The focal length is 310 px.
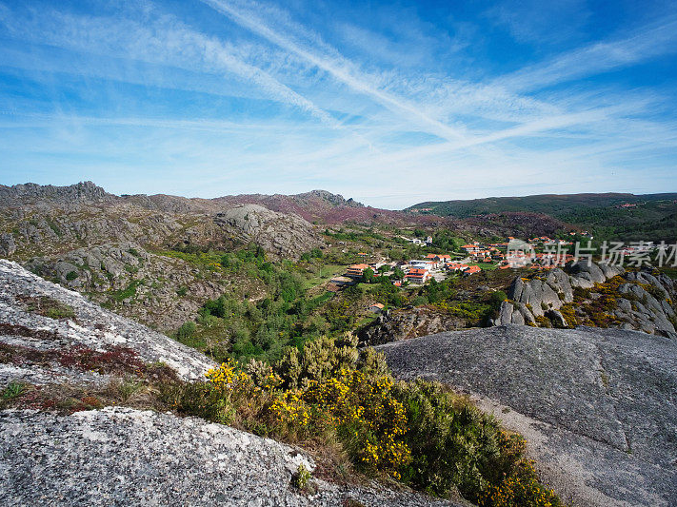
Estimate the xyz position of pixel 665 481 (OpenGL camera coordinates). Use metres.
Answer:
(12.36, -8.69, -11.69)

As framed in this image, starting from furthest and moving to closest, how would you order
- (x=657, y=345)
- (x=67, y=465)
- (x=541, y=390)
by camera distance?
(x=657, y=345) → (x=541, y=390) → (x=67, y=465)

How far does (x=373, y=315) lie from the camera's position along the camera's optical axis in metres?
57.0

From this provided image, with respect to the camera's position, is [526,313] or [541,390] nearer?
[541,390]

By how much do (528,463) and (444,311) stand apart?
22419 mm

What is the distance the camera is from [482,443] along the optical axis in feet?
31.0

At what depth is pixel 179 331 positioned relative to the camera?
4176 cm

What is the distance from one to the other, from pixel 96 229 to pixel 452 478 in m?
84.5

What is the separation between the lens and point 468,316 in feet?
97.3

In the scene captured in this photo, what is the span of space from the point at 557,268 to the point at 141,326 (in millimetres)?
46327

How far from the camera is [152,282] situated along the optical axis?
1963 inches

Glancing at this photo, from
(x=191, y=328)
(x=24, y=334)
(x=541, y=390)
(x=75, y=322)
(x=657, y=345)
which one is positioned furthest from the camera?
(x=191, y=328)

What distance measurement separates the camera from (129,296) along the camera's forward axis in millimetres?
44796

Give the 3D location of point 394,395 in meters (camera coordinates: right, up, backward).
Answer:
(2.01, -5.13, -11.04)

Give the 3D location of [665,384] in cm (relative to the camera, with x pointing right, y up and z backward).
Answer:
(1801, -731, -1705)

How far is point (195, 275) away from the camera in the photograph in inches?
2303

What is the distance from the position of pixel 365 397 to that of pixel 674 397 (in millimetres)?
18066

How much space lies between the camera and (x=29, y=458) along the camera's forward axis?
4.35m

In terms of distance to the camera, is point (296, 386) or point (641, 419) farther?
point (641, 419)

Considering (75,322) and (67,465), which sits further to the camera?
(75,322)

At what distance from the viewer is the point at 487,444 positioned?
368 inches

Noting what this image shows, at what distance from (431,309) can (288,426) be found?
28.7m

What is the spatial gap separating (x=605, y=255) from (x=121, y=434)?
90.4 m
